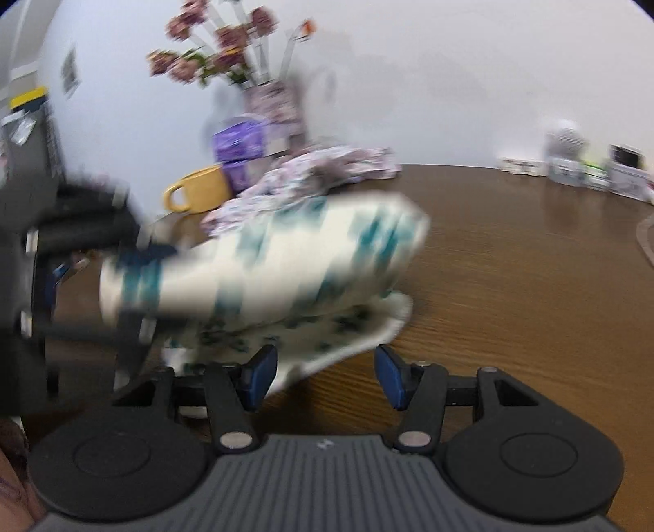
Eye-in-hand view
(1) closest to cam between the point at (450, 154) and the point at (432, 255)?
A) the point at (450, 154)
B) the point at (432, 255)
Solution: B) the point at (432, 255)
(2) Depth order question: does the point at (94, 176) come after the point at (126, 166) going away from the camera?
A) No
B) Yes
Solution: B) Yes
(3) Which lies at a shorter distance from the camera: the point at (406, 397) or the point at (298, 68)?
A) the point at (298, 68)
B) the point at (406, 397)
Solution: B) the point at (406, 397)
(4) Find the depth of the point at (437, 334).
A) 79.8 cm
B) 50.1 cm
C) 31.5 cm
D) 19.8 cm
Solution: D) 19.8 cm
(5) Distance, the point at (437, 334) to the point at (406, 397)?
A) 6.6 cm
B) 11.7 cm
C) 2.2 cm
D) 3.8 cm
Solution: B) 11.7 cm
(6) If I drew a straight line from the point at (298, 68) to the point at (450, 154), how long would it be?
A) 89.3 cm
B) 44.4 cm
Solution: B) 44.4 cm
